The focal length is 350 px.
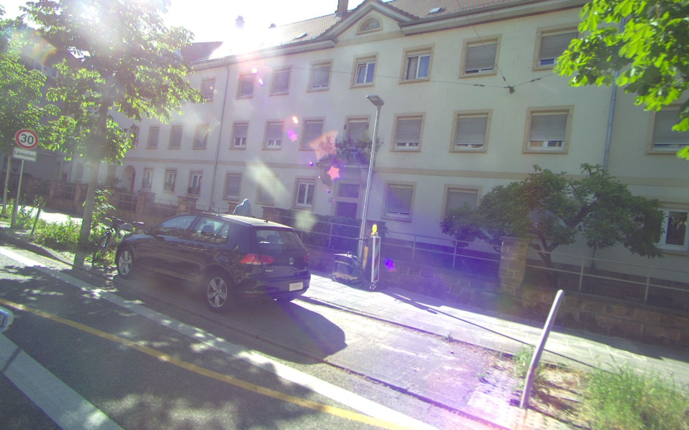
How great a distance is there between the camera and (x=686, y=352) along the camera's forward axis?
6185 mm

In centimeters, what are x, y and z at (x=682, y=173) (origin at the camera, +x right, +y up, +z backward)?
(1042, 154, -1096)

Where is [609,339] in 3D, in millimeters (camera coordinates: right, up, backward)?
(4885, -2052, -6563)

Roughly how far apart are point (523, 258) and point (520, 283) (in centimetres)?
53

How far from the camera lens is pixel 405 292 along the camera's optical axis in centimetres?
868

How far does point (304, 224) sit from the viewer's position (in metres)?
11.1

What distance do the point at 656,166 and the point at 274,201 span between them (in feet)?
52.5

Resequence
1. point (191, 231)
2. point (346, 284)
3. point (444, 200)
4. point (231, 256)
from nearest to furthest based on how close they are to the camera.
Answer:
point (231, 256) < point (191, 231) < point (346, 284) < point (444, 200)

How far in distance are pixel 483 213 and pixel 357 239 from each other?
13.2 ft

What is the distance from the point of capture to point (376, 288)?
329 inches

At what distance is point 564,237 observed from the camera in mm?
8920

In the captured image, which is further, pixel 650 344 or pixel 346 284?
pixel 346 284

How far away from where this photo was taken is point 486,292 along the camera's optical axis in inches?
312

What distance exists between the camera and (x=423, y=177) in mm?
15188

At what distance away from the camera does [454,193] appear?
14.6 metres

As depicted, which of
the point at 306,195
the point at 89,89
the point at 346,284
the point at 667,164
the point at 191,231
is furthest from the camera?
the point at 306,195

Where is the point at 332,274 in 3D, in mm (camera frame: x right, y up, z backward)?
(-370, -1335, -9782)

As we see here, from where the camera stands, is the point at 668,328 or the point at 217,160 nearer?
the point at 668,328

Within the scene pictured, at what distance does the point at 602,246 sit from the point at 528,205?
381 cm

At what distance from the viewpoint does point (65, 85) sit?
9.81 meters

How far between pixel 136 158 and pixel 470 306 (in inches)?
1077

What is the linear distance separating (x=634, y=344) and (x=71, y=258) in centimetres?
1164

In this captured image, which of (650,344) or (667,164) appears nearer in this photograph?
(650,344)
